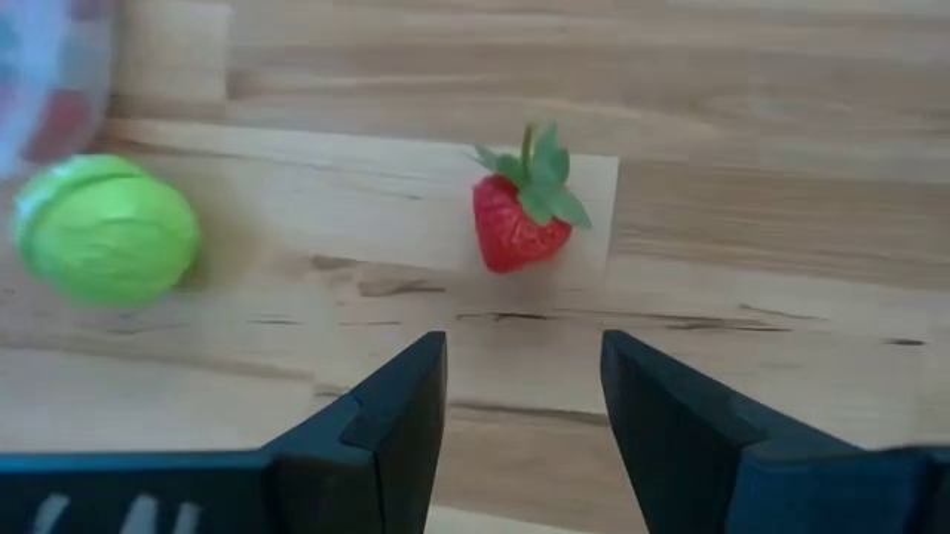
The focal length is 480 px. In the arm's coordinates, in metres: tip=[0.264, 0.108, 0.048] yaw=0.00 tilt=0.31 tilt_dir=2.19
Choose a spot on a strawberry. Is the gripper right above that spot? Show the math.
Strawberry: pixel (520, 223)
Going straight down, the gripper lands at: (547, 303)
Offset right in the image ≈ -0.006 m
Offset up in the image ≈ 0.028 m
Image right, in the arm's axes = (cos(yaw), sin(yaw)) = (cos(0.00), sin(0.00)) = (1.000, 0.000)
Image up, in the arm's axes = (-sin(yaw), cos(yaw)) = (0.000, 1.000)
Move = offset right · image right + offset up · image up = -0.006 · (1.000, 0.000) + 0.028 · (0.000, 1.000) = (-0.006, 0.028) m
New position = tip + move = (0.264, 0.108) + (-0.006, 0.028) = (0.258, 0.136) m
Distance to move = √((-0.006)² + 0.028²) = 0.029 m
Lined up (within 0.02 m)? 0.029 ≥ 0.02, so no
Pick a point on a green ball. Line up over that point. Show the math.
Green ball: pixel (109, 229)
Going straight down, the gripper lands at: (547, 303)
Offset right in the image ≈ -0.131 m
Offset up in the image ≈ 0.026 m
Image right, in the arm's axes = (cos(yaw), sin(yaw)) = (cos(0.00), sin(0.00)) = (1.000, 0.000)
Image up, in the arm's axes = (-sin(yaw), cos(yaw)) = (0.000, 1.000)
Move = offset right · image right + offset up · image up = -0.131 · (1.000, 0.000) + 0.026 · (0.000, 1.000) = (-0.131, 0.026) m
New position = tip + move = (0.264, 0.108) + (-0.131, 0.026) = (0.133, 0.134) m
Distance to move = √((-0.131)² + 0.026²) = 0.134 m
Lined up already (within 0.02 m)? 0.134 ≥ 0.02, so no
